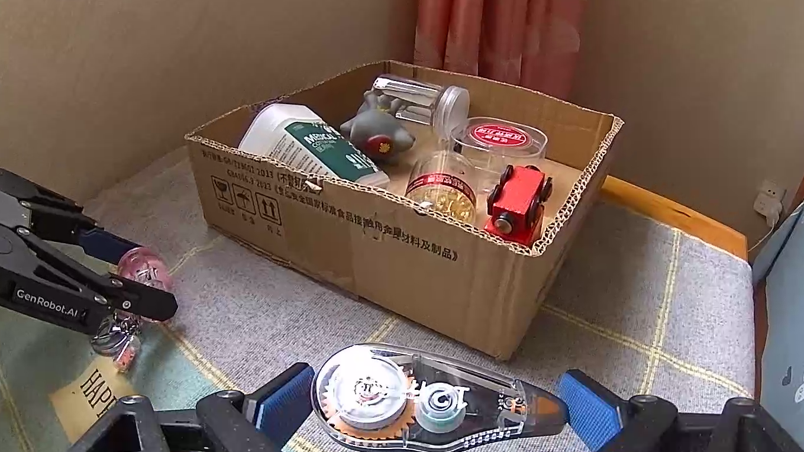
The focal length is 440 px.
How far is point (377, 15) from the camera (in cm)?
62.1
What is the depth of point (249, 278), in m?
0.272
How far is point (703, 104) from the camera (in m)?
1.026
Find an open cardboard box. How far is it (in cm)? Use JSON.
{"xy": [394, 254], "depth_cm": 22.3}
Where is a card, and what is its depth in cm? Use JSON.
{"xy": [93, 390], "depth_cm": 19.0}
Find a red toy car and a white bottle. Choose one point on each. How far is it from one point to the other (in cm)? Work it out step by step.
Red toy car: at (516, 204), depth ≈ 24.3 cm
White bottle: at (300, 142), depth ≈ 23.8 cm
Gap in the image plane ≈ 12.9 cm
Depth gap = 24.3 - 23.8 = 0.5 cm
Straight-line distance = √(gap in the image plane² + depth gap²) = √(12.9² + 0.5²) = 12.9 cm
